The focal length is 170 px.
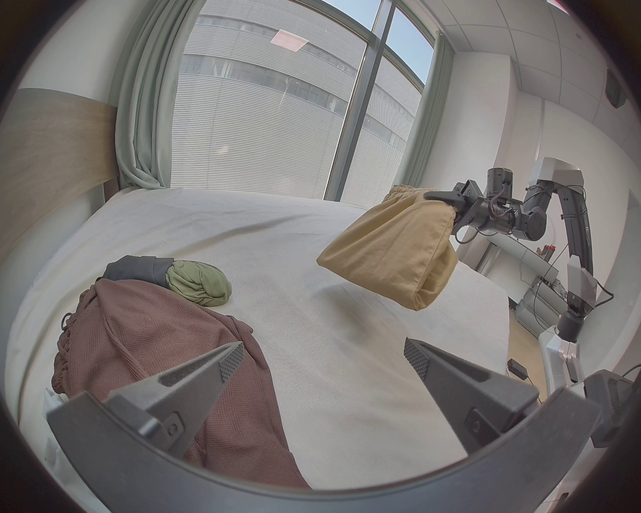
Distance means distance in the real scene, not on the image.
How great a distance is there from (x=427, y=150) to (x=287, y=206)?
1.85m

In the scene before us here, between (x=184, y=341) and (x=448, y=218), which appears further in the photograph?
(x=448, y=218)

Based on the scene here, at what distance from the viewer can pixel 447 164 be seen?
61.72 inches

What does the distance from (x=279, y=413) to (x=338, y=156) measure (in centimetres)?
165.7

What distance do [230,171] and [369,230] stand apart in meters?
1.17

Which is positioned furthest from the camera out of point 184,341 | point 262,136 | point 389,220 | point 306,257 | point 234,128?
point 262,136

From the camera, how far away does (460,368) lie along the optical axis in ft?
0.16

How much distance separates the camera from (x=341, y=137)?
133.3 cm

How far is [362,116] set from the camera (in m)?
1.19

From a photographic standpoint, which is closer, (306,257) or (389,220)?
(389,220)

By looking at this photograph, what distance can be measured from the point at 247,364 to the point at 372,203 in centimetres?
188.0

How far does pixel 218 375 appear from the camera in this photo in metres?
0.06

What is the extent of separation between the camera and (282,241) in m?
0.55

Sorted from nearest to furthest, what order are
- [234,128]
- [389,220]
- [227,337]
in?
[227,337] → [389,220] → [234,128]

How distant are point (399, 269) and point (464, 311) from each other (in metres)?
0.47

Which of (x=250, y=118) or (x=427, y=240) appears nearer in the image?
(x=427, y=240)

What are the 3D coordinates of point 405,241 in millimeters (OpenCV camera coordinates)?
(125, -22, 239)

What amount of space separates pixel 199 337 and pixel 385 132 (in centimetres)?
197.7

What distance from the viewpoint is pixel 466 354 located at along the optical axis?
29.9cm

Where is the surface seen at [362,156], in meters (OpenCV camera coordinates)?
(0.394, -0.931, 1.452)

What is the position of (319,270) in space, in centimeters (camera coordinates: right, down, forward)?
(-0.3, 3.7, 46.2)

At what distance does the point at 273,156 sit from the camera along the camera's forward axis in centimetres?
116.0

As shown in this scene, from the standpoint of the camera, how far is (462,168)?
1.44 meters
